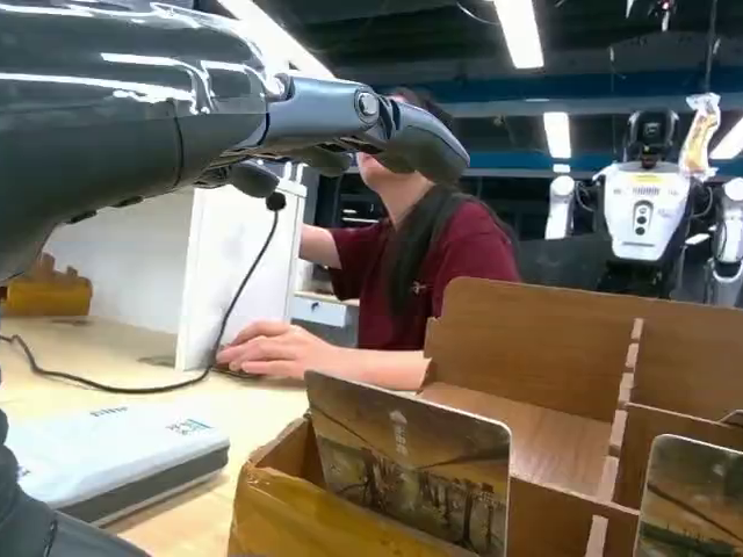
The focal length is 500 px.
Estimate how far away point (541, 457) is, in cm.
21.1
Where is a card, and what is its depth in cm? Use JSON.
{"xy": [415, 455], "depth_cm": 12.8}
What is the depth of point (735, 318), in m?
0.22
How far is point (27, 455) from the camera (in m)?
0.24
